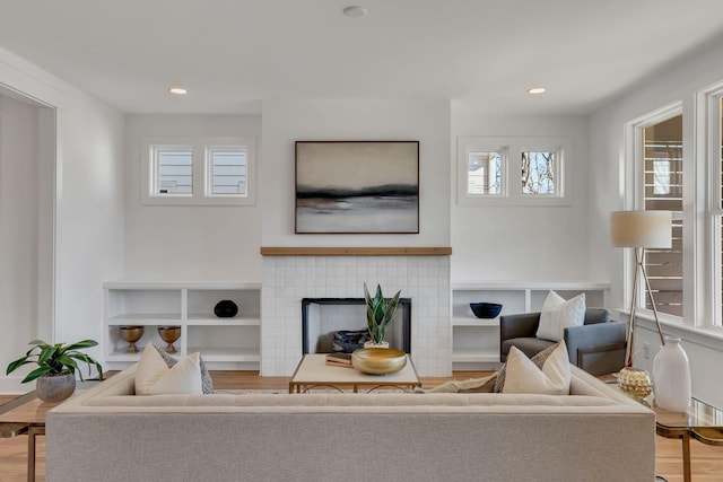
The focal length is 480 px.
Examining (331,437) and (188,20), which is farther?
(188,20)

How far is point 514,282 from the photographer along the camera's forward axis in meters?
4.52

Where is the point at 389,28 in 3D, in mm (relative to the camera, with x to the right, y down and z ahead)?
(164, -1258, 2844)

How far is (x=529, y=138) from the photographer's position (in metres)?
4.90

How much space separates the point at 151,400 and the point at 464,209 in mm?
3807

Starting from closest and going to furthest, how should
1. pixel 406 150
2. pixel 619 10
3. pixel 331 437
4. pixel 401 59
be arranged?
pixel 331 437 → pixel 619 10 → pixel 401 59 → pixel 406 150

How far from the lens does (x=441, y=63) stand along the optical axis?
135 inches

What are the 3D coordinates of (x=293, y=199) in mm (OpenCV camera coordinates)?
(-623, -381, 4375)

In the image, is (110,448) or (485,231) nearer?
(110,448)

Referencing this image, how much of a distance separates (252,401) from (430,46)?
2479 millimetres

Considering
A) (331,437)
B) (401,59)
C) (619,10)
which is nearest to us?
(331,437)

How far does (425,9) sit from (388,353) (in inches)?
77.8

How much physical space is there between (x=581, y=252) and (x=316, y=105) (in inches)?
119

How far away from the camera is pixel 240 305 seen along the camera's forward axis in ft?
15.9

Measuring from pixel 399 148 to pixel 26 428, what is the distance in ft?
11.0

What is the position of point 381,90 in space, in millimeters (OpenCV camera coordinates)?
(167, -1269, 4055)

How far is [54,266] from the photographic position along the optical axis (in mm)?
3734

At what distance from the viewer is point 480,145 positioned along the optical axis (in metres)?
4.90

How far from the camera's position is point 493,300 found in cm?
479

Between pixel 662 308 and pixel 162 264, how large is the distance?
4567 mm

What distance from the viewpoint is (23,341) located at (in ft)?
12.3

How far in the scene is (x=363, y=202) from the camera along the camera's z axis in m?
4.35
